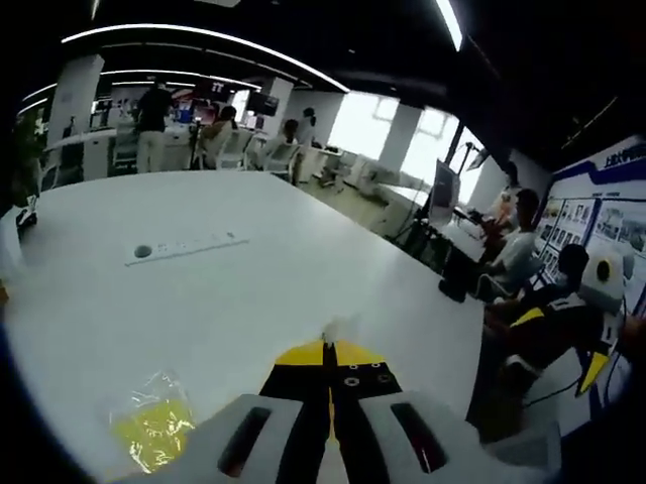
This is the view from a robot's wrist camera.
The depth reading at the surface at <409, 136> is 4.203 m.
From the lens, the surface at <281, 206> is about 0.728 m away.
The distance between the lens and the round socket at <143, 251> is 0.309 m.
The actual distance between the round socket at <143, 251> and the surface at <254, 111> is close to 3.463 m.
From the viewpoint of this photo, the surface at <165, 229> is 0.393 m away.
